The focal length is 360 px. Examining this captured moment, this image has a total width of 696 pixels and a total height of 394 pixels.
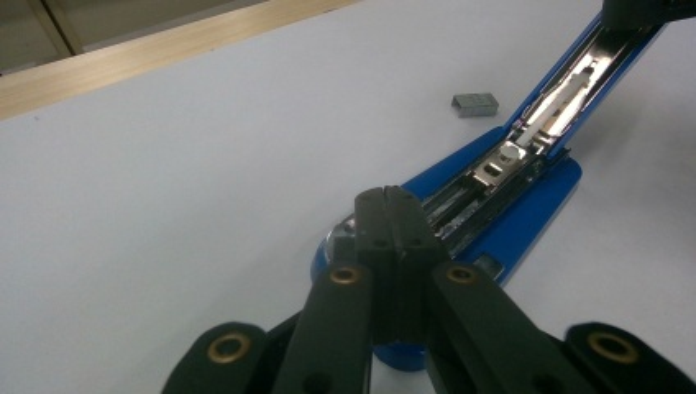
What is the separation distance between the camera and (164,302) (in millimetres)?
127

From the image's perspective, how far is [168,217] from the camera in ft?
0.500

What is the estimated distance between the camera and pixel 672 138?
20.5cm

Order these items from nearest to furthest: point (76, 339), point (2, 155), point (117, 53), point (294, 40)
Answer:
point (76, 339)
point (2, 155)
point (294, 40)
point (117, 53)

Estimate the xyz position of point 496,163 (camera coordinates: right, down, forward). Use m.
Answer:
(0.058, -0.013, 0.140)

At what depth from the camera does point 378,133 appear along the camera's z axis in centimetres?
19.6

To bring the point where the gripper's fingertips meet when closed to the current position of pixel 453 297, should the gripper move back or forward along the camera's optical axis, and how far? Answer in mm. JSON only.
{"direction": "back", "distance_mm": 48}

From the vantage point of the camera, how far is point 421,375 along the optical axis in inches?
4.51

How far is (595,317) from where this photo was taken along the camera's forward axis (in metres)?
0.130

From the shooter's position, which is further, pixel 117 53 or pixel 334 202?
pixel 117 53

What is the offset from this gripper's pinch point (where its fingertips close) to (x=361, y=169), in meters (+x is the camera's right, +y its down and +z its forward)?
(-0.003, -0.021, 0.063)

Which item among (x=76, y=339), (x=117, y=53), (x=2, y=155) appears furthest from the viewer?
(x=117, y=53)

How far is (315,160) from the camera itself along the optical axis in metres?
0.180

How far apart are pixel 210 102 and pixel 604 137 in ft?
0.752

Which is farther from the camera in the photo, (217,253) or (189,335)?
(217,253)

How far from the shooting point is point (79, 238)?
0.143 meters

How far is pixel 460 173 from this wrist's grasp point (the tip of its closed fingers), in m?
0.046

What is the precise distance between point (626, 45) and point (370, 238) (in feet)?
0.484

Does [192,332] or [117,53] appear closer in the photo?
[192,332]

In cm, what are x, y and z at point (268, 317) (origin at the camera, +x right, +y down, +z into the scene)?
(-2.8, 4.2, 12.5)

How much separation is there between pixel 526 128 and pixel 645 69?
18.8 centimetres

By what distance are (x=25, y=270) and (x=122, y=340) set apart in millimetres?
53

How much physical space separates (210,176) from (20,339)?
0.290 feet

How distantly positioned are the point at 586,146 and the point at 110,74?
12.74 inches

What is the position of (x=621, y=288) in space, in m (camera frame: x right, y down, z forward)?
(0.107, 0.036, 0.139)

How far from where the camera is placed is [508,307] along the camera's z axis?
0.063 meters

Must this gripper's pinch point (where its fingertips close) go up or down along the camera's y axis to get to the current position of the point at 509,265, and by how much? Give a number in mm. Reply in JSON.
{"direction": "down", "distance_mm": 18}
